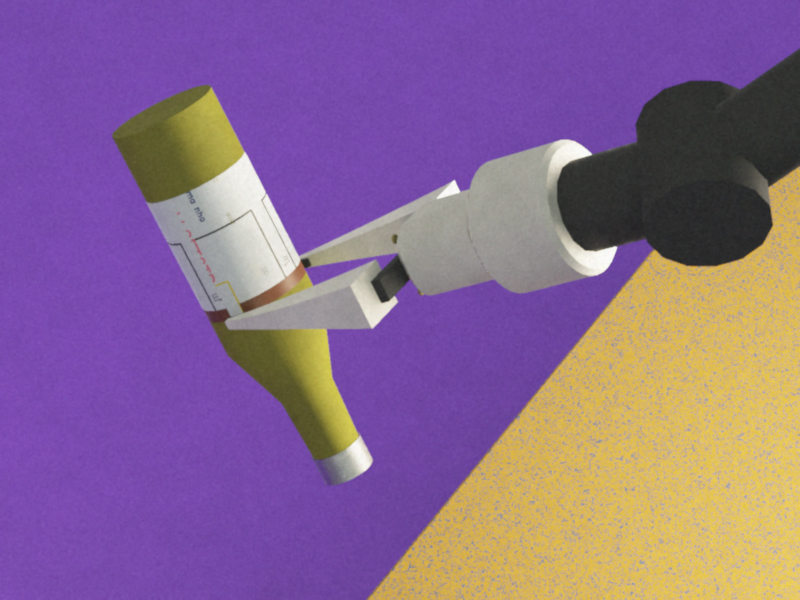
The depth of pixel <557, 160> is 1.25 metres.
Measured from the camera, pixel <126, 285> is 2.69 metres away.
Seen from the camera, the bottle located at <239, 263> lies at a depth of 1.35 metres.
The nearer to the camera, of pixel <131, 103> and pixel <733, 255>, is pixel <733, 255>.
